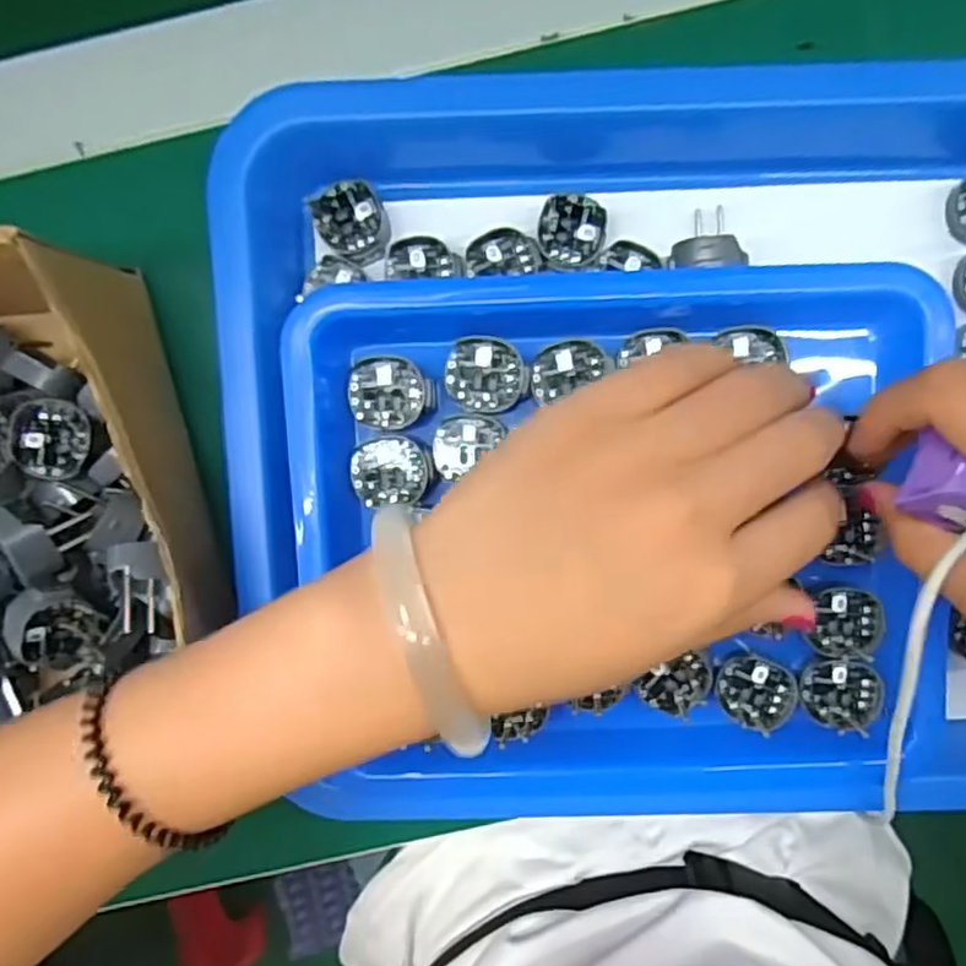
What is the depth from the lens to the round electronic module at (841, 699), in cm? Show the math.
Edges: (799, 695), (884, 695)
True span across the view ≈ 3.0 cm
Apparent span = 884 − 799 = 85 px
Focal length ≈ 770 px
Depth = focal length × true span ÷ apparent span = 770 × 3.0 ÷ 85 = 27.2 cm
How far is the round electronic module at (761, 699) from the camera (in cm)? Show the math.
Edges: (714, 693), (798, 693)
True span across the view ≈ 3.0 cm
Apparent span = 798 − 714 = 84 px
Depth = focal length × true span ÷ apparent span = 770 × 3.0 ÷ 84 = 27.5 cm
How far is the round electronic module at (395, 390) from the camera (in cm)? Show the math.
Edges: (347, 394), (433, 394)
True span across the view ≈ 2.9 cm
Apparent span = 433 − 347 = 86 px
Depth = focal length × true span ÷ apparent span = 770 × 2.9 ÷ 86 = 26.0 cm
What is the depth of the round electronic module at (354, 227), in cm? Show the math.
Edges: (356, 180), (357, 263)
True span across the view ≈ 3.1 cm
Apparent span = √((357 − 356)² + (263 − 180)²) = 83 px
Depth = focal length × true span ÷ apparent span = 770 × 3.1 ÷ 83 = 28.8 cm
